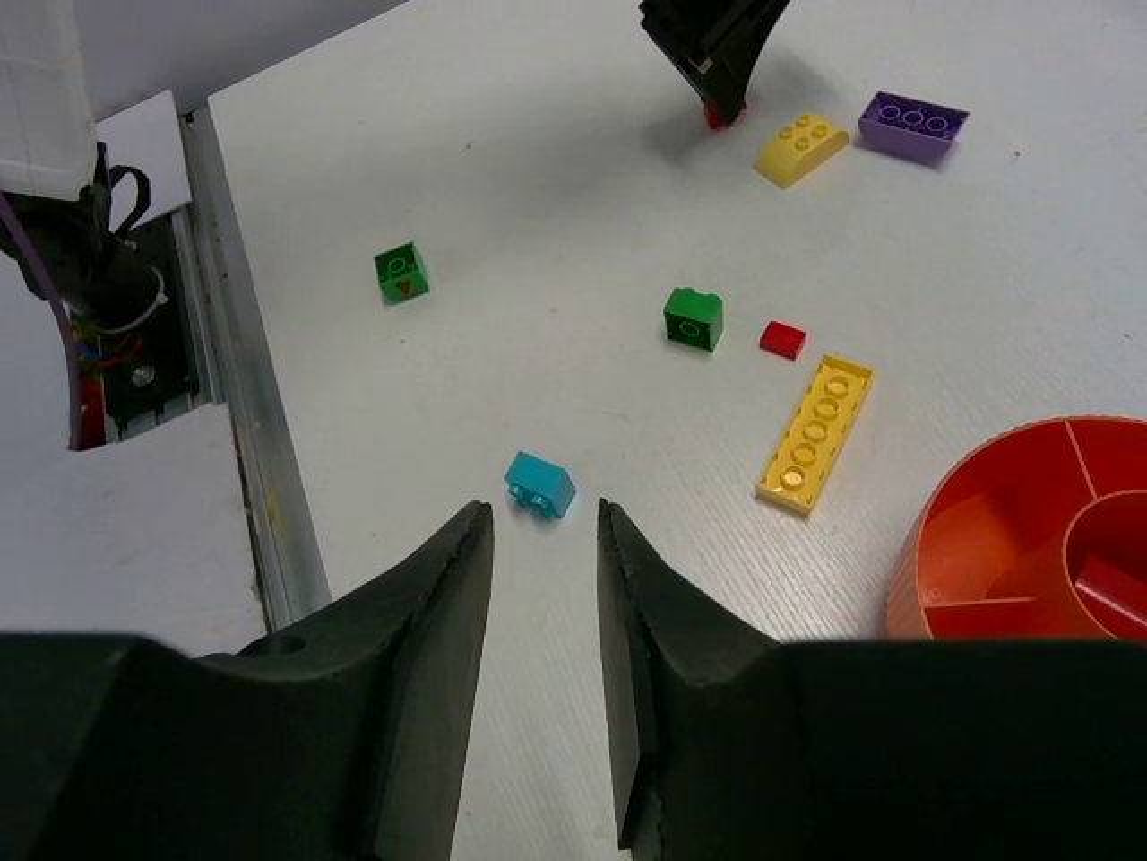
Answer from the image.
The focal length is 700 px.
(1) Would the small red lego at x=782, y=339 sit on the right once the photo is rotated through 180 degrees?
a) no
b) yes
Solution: a
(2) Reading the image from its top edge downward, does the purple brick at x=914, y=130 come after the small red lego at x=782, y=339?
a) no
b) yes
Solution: a
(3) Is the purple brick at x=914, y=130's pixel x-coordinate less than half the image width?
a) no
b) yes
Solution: a
